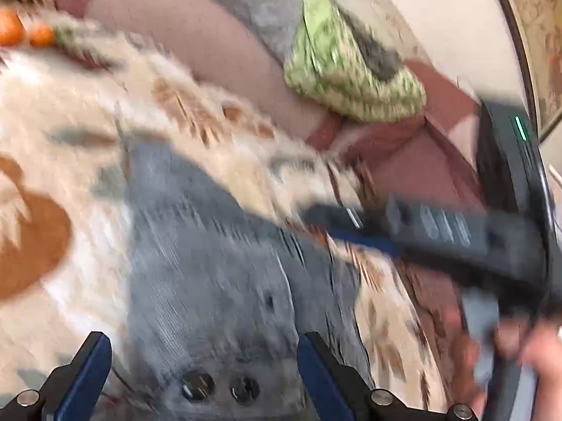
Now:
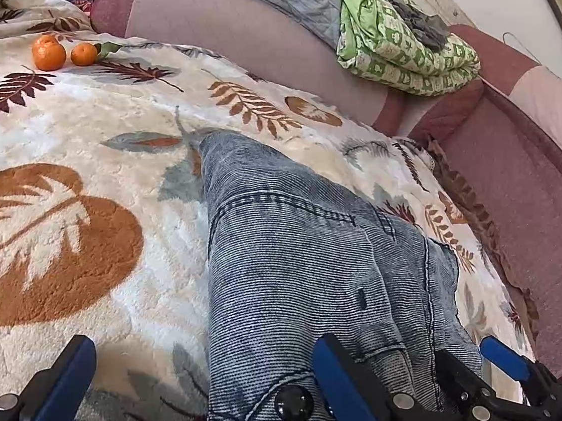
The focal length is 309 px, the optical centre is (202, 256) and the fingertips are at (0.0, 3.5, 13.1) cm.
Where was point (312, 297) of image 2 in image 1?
[218, 301]
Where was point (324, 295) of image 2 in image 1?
[229, 300]
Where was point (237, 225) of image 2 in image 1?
[157, 231]
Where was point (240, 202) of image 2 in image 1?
[160, 211]
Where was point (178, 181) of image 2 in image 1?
[109, 182]
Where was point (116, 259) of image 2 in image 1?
[48, 252]
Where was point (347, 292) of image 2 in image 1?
[256, 299]
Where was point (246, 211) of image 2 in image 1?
[165, 220]
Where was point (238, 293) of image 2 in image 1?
[154, 292]
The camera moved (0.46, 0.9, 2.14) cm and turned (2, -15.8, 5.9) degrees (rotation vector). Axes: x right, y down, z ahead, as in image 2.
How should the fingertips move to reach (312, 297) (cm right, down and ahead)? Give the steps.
In image 1: (218, 301)
Lens distortion: too large to triangulate
Estimated depth ≈ 12.3 cm
Right of the camera ≈ 4.6 cm
Down from the camera ≈ 1.7 cm
Offset = (right, down, depth) - fingertips = (4.6, 1.7, 12.3) - (0.0, 3.5, 13.1) = (4.6, -1.8, -0.8) cm
Between the fingers? no
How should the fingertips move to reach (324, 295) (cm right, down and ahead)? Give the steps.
In image 1: (229, 300)
Lens distortion: too large to triangulate
Estimated depth ≈ 12.4 cm
Right of the camera ≈ 5.2 cm
Down from the camera ≈ 1.7 cm
Offset = (right, down, depth) - fingertips = (5.2, 1.7, 12.4) - (0.0, 3.5, 13.1) = (5.2, -1.8, -0.7) cm
Between the fingers? no
